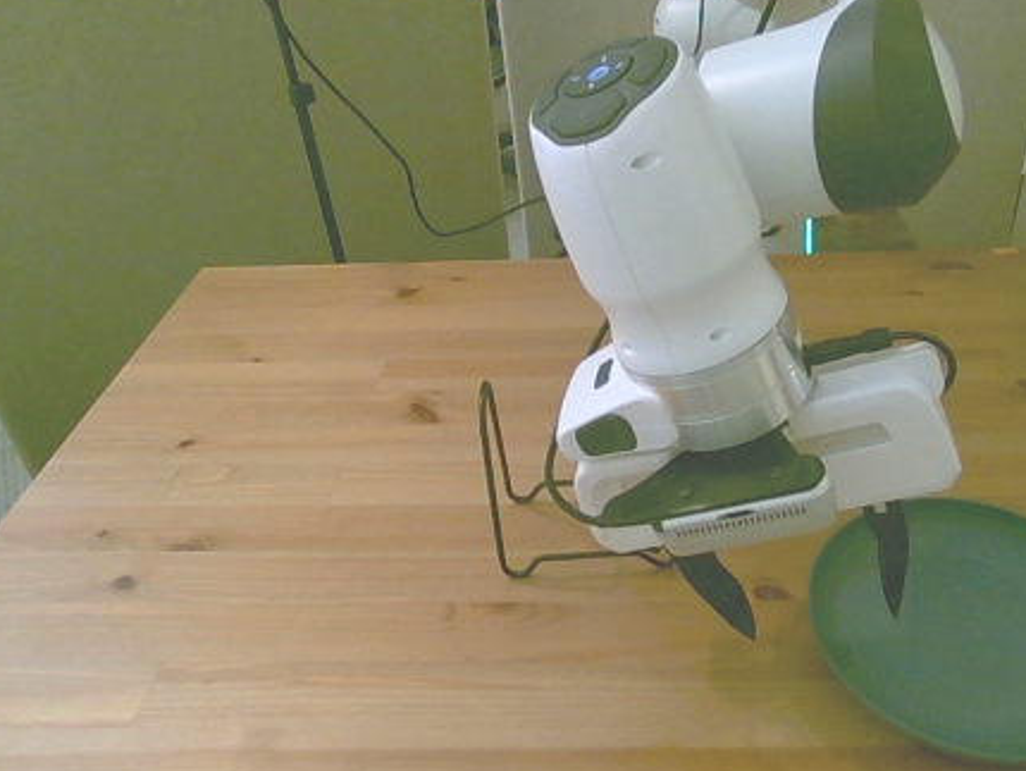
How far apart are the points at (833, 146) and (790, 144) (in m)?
0.020
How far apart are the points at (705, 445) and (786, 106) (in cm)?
16.1
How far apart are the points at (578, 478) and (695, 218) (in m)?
0.171
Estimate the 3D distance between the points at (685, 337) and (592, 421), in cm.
7.5
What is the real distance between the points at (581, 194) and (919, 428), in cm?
20.1
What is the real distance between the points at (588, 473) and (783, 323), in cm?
13.2
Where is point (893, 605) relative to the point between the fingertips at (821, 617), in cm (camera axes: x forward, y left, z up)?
-2.9, -3.4, 1.6
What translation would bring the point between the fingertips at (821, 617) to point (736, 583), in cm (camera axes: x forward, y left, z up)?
-0.7, 5.2, 2.2
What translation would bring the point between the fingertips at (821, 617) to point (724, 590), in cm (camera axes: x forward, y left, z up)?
-1.7, 6.0, 2.0
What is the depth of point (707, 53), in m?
0.467
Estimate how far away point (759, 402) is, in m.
0.430
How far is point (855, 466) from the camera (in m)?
0.468
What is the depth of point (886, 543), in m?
0.503
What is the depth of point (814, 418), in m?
0.455
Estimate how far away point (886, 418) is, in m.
0.449
